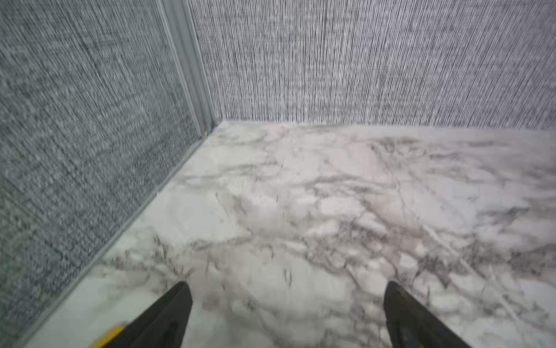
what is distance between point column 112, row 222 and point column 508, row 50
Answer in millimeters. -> 750
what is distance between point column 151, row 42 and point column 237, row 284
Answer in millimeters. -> 419
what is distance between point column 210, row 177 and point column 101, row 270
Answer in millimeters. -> 162
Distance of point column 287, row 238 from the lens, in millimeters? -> 228
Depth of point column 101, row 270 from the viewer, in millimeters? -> 216
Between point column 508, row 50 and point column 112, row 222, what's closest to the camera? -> point column 112, row 222
